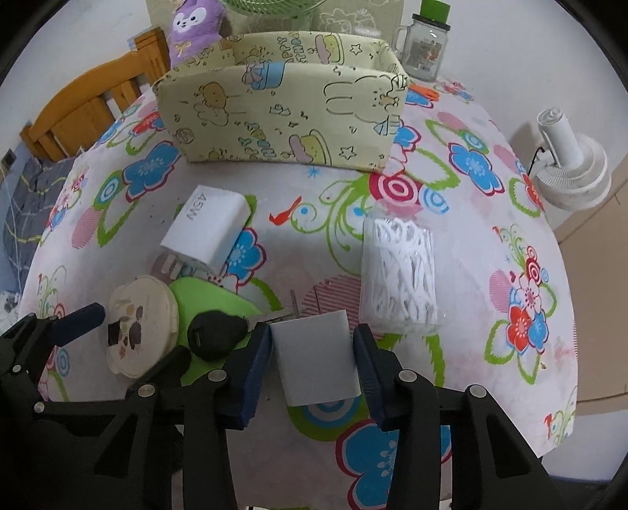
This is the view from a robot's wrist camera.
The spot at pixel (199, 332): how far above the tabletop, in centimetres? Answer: 1.5 cm
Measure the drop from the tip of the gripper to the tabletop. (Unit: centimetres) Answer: 1.8 cm
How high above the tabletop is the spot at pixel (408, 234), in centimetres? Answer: 1.6 cm
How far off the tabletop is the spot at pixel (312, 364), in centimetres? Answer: 3.1 cm
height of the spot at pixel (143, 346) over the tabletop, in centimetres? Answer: 1.9 cm
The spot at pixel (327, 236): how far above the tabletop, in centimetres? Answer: 0.0 cm
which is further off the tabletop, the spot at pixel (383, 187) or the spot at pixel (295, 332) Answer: The spot at pixel (295, 332)
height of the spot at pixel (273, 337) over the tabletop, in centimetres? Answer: 3.2 cm
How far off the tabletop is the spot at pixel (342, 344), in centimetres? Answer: 3.4 cm
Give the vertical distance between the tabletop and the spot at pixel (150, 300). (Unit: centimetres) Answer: 1.8 cm
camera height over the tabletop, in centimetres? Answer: 15.1 cm
